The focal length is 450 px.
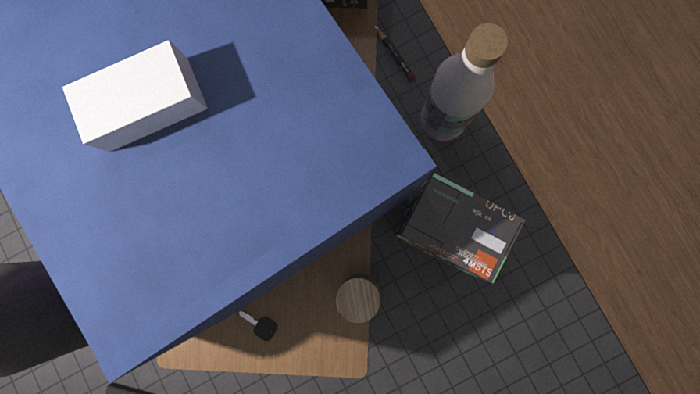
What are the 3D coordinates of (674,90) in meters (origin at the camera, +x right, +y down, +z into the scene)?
(1.064, -0.350, 1.460)

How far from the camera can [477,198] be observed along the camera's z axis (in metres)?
0.405

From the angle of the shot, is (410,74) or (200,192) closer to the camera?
(200,192)

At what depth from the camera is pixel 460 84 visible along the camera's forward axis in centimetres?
40.8

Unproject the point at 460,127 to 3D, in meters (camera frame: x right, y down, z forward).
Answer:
(0.127, -0.080, 0.512)

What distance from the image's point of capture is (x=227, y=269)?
312 millimetres

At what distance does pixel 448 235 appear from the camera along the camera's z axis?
0.403 metres

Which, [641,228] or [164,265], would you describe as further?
[641,228]

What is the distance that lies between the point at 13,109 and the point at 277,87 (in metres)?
0.199

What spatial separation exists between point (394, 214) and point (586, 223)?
1.119 meters

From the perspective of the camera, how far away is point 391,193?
12.17 inches

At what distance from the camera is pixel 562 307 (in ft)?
1.810

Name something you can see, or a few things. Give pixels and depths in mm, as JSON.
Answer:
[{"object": "box", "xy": [460, 227], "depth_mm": 404}, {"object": "block", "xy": [134, 98], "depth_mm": 295}, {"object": "cylinder", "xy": [358, 299], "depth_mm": 508}, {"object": "key", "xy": [262, 326], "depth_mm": 566}]

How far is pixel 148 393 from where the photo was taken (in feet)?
1.854

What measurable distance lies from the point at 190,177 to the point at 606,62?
157.3 cm

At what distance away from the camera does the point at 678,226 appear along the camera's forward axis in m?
1.422

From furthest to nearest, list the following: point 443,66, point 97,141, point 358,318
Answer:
point 358,318
point 443,66
point 97,141

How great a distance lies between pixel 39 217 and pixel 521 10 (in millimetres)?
1577
